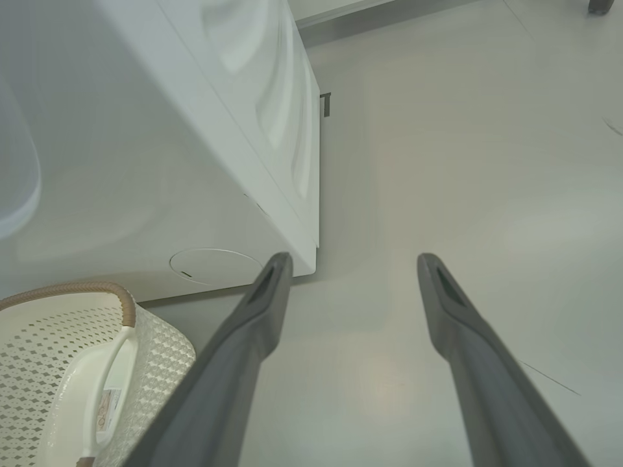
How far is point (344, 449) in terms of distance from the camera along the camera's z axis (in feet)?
1.063

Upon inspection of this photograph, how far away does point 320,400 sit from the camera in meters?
0.365

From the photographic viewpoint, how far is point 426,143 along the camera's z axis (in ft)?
1.880

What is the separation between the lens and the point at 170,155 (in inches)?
10.51

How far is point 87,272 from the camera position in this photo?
423mm

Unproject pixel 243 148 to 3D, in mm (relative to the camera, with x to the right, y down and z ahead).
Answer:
(-63, -78, 308)

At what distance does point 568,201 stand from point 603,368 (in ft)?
0.745

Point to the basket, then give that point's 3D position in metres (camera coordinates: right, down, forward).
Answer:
[11,377], at (-0.430, 0.205, 0.455)

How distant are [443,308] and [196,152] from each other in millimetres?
236

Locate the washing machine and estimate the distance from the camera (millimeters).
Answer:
[121,129], 248 millimeters

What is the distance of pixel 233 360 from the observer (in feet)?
0.245

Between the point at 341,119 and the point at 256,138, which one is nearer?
the point at 256,138

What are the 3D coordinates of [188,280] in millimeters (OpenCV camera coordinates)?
(-172, 67, 454)

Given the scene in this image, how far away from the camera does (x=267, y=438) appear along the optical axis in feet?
1.181

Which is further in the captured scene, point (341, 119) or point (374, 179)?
point (341, 119)

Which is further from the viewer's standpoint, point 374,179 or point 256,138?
point 374,179

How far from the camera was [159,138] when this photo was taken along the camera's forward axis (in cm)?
25.4

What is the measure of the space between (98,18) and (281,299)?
0.651 feet

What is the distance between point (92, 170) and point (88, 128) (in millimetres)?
46
